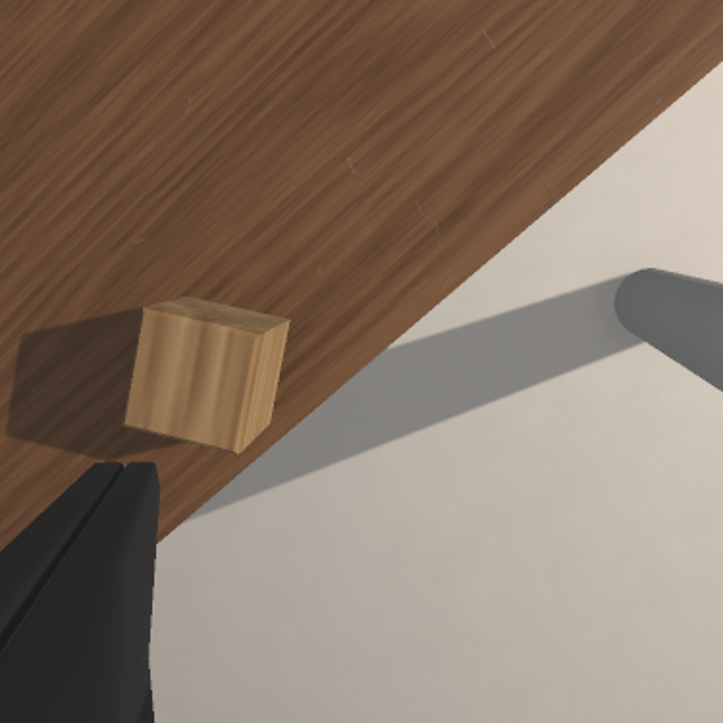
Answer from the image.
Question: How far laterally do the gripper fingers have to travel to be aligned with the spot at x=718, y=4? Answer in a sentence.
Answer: The TCP must translate sideways to align with the spot at x=718, y=4, by 11.6 cm to the right.

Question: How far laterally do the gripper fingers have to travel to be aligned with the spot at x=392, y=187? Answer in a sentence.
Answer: The TCP must translate sideways to align with the spot at x=392, y=187, by 3.9 cm to the right.

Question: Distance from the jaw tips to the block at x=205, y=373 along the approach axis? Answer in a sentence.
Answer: The forward distance from the fingertips along the approach axis to the block at x=205, y=373 is 6.0 cm.

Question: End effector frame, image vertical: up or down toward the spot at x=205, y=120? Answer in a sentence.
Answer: Judging by the wrist camera, the tool tip reaches alignment with the spot at x=205, y=120 by moving up.

